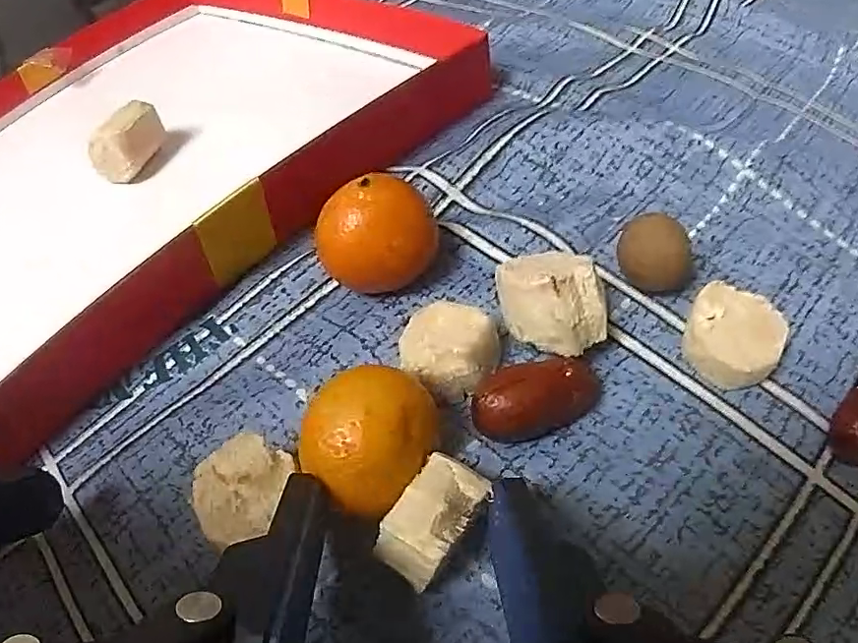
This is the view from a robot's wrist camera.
Measured along its longest side, the pale cube is about 0.025 m.
The breadth of the pale cube is about 0.015 m.
The pale cube is at a depth of 0.112 m.
